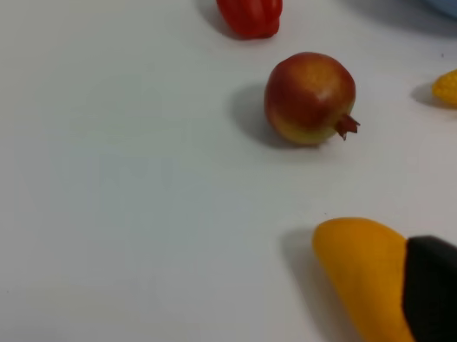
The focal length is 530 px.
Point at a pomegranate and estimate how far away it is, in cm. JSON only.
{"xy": [310, 91], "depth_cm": 40.9}
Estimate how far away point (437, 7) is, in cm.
56.4
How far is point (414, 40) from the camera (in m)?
0.55
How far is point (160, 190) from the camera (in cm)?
42.9
